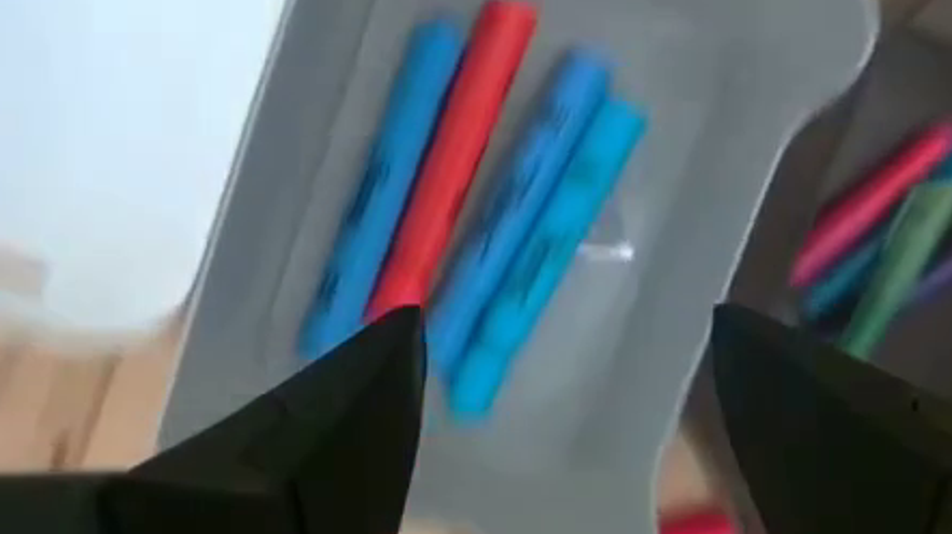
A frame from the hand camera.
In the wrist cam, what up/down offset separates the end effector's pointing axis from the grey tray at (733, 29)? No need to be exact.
up by 4 centimetres
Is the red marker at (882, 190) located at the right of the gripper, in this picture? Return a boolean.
true
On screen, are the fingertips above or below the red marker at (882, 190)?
below
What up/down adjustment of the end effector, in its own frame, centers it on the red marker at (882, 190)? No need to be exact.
down by 2 centimetres
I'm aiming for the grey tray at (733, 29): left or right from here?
right
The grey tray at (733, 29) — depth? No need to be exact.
~24 centimetres
